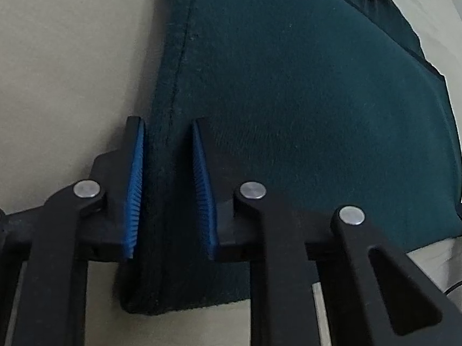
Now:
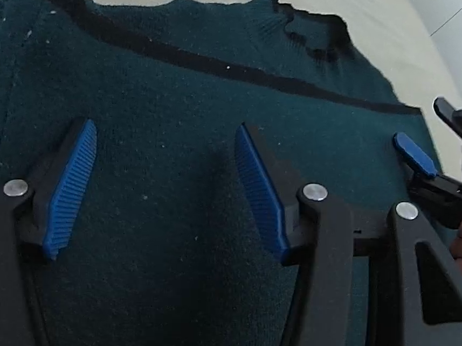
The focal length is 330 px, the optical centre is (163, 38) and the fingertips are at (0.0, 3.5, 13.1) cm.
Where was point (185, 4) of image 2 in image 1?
out of view
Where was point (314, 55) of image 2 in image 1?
out of view
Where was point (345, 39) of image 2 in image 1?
out of view
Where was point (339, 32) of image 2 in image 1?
out of view
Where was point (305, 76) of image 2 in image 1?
out of view
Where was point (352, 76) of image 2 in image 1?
[385, 18]
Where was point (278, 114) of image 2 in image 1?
[328, 6]
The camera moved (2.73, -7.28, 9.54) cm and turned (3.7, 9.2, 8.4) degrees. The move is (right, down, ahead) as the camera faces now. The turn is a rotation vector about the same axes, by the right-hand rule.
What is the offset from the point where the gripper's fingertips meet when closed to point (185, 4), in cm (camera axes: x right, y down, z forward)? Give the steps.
In image 1: out of view, so can't triangulate
Depth by eye ≈ 19.3 cm
Right of the camera = (x - centre x) · depth / focal length = (185 - 163) · 19.3 / 330 = 1.3 cm
Down from the camera = (y - centre y) · depth / focal length = (4 - 38) · 19.3 / 330 = -2.0 cm
Offset = (right, down, depth) - fingertips = (1.3, -2.0, 19.3) - (0.0, 3.5, 13.1) = (1.3, -5.5, 6.2) cm
If I closed now, would that point be between the fingertips? no
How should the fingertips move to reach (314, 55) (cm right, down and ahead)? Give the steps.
In image 1: out of view, so can't triangulate
Depth by eye ≈ 24.8 cm
Right of the camera ≈ 12.2 cm
Down from the camera ≈ 1.4 cm
Offset = (right, down, depth) - fingertips = (12.2, 1.4, 24.8) - (0.0, 3.5, 13.1) = (12.2, -2.1, 11.7) cm
If I closed now, would that point be between the fingertips? no
